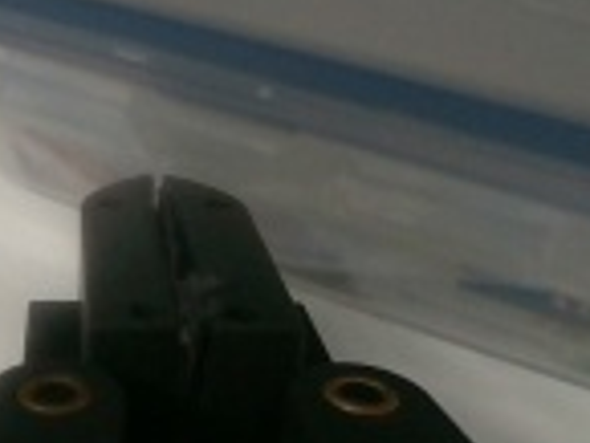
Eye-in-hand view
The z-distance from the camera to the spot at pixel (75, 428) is 6.4cm.
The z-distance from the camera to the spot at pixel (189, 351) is 7.4cm.
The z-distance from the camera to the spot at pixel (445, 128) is 7.2cm.
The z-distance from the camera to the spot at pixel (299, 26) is 7.8cm.
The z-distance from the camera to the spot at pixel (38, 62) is 8.5cm.
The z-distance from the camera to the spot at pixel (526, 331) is 12.0cm.
